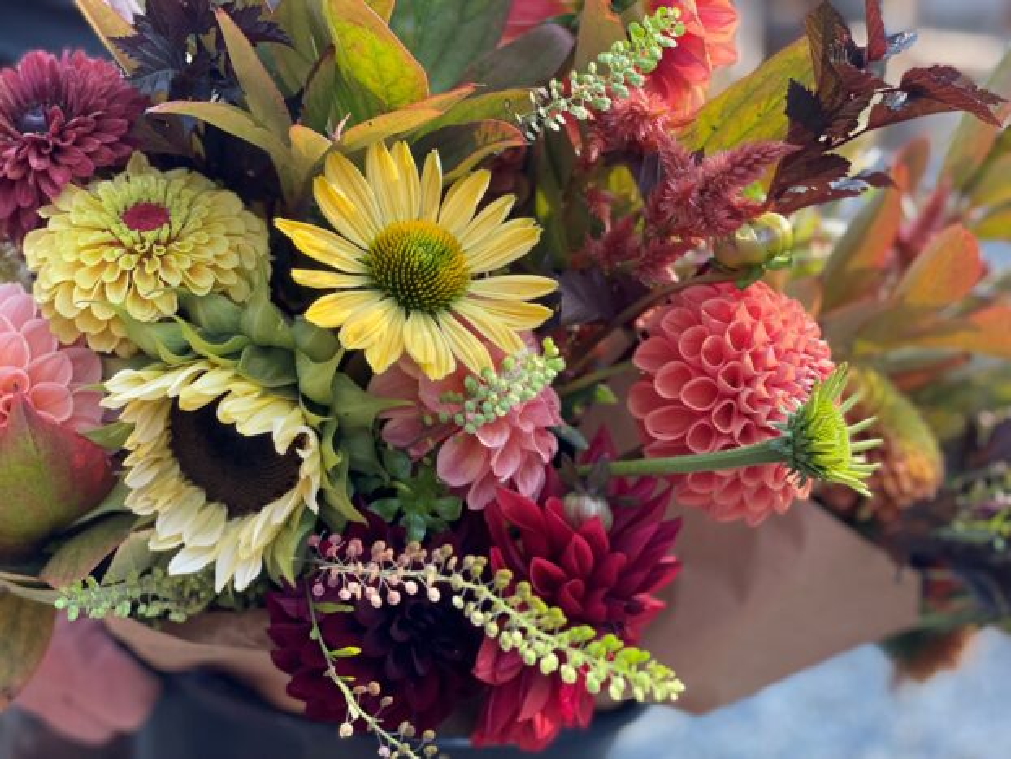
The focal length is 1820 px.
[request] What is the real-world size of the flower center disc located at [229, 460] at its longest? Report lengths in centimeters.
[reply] Estimated 4.3 centimeters.
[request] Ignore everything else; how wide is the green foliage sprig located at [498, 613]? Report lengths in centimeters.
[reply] Maybe 2.1 centimeters.
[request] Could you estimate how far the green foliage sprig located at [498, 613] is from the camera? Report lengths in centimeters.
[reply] The camera is 56.8 centimeters from the green foliage sprig located at [498, 613].
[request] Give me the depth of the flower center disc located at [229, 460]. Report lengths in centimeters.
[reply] About 59.6 centimeters from the camera.
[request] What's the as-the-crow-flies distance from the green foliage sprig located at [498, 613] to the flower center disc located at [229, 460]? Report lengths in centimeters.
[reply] Around 10.3 centimeters.
